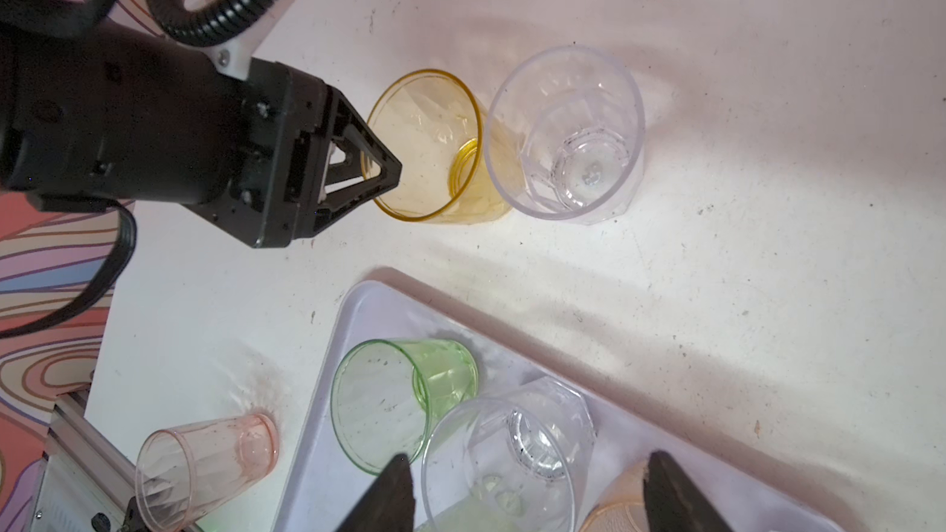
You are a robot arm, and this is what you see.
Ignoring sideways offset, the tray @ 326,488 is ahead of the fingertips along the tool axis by 15.9 centimetres.
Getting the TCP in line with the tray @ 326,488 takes 17.2 centimetres left and 24.0 centimetres down.
